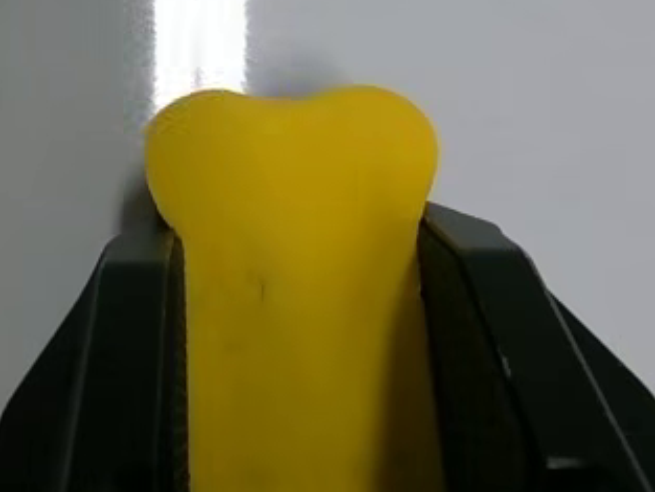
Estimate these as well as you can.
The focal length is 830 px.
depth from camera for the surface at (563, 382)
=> Looks like 7.1 cm.
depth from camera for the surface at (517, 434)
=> Looks like 6.8 cm.
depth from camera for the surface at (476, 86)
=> Looks like 12.8 cm.
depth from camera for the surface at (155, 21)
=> Looks like 11.4 cm.
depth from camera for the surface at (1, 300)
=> Looks like 10.4 cm.
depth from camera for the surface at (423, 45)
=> Looks like 12.7 cm.
